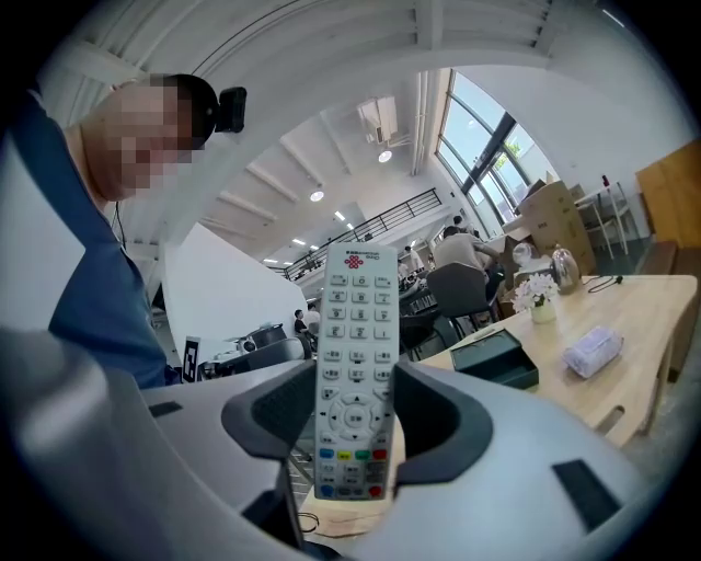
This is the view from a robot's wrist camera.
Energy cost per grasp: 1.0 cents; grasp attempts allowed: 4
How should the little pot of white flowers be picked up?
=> Gently, by the pot
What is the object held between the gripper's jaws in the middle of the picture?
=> A white remote control
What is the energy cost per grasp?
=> 1.0 cents
The surface at <221, 242> is how far from the camera, in feet? Just the number.
=> 9.7
What's the depth to the surface at <287, 294>, in feet? Just the number.
=> 15.2
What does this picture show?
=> A gripper holds up an item in a bright, high-ceilinged room, with a person at the left and a wooden table at the right.
The long white remote control at <354, 373> — depth, in feet? Just the number.
=> 0.3
